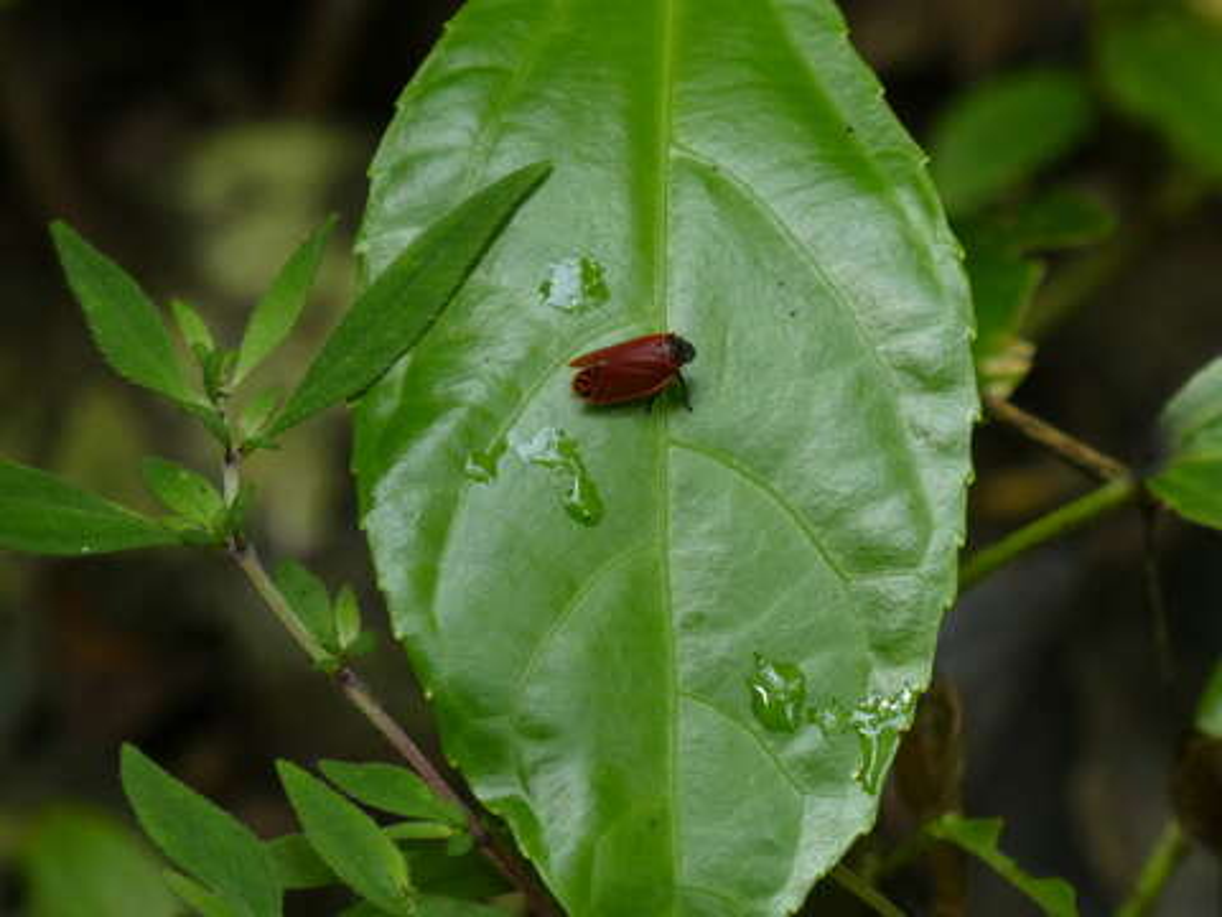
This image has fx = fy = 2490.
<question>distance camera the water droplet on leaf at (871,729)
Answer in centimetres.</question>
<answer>22.5 centimetres.</answer>
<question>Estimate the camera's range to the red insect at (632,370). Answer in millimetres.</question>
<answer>224 millimetres.</answer>
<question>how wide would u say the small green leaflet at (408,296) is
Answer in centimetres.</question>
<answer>0.7 centimetres.</answer>
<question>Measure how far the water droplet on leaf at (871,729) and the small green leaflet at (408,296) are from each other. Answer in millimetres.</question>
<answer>58 millimetres.</answer>
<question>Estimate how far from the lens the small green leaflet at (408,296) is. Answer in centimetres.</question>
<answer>23.2 centimetres.</answer>
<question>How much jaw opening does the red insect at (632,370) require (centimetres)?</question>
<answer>0.5 centimetres.</answer>
